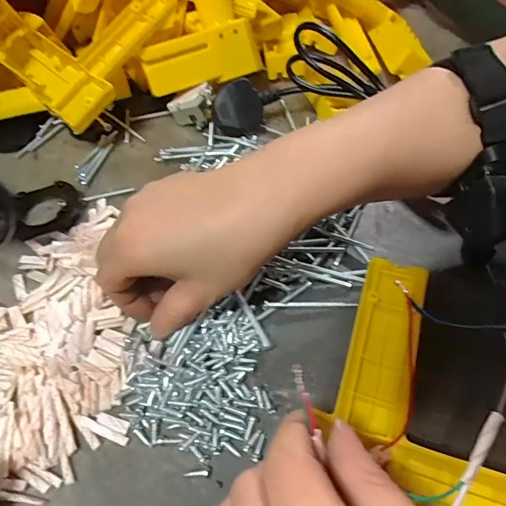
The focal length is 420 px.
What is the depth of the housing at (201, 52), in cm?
39.7
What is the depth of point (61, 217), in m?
0.334
